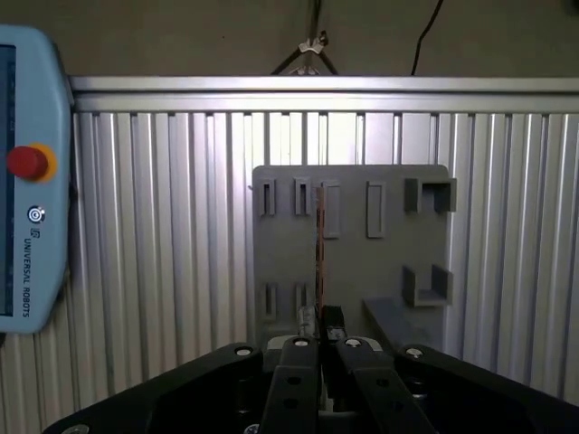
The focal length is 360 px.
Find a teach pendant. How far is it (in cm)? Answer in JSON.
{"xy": [27, 200], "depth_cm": 33.6}
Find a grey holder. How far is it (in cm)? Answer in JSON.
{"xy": [363, 262], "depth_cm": 38.2}
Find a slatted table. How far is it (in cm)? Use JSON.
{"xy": [164, 227], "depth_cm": 38.1}
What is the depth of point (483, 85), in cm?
37.0
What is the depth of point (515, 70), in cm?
112.9
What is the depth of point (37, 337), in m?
0.396
